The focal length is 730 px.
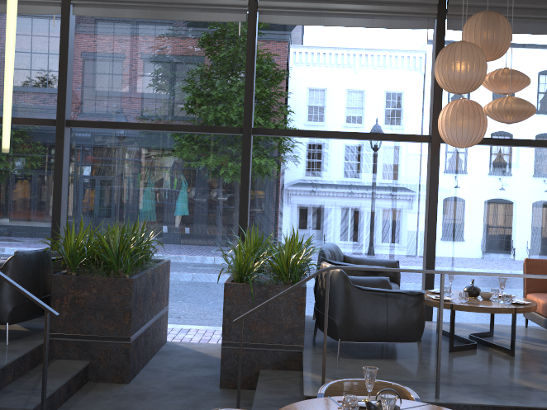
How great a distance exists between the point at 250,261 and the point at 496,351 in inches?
91.5

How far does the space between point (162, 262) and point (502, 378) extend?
3.68m

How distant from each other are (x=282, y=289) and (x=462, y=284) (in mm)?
12688

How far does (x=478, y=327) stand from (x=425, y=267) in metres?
0.82

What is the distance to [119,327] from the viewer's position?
20.6ft

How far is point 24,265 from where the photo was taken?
20.1 ft

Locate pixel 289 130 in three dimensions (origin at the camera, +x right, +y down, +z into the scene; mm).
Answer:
(178, -821, 8073)

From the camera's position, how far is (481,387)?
524 centimetres

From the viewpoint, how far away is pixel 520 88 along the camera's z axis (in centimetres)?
697

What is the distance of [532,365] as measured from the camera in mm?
6030

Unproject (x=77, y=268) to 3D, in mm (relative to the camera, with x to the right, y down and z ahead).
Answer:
(-1690, 547, 6342)

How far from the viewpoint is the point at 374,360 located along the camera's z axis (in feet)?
19.5

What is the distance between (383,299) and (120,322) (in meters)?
2.24

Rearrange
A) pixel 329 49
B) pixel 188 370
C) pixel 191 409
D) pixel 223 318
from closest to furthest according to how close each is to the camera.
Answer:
pixel 191 409, pixel 223 318, pixel 188 370, pixel 329 49

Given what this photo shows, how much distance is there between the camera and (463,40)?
6.60m

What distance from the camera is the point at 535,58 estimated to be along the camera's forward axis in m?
24.8

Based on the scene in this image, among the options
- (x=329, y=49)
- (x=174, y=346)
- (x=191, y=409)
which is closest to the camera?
(x=191, y=409)

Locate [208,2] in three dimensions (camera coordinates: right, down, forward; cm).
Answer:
(-71, -223, 800)

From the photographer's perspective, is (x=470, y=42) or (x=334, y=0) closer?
(x=470, y=42)

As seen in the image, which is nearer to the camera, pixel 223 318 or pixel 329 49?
pixel 223 318

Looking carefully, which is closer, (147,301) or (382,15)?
(147,301)

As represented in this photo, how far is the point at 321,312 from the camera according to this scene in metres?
6.20

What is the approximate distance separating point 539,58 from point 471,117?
19.8 m
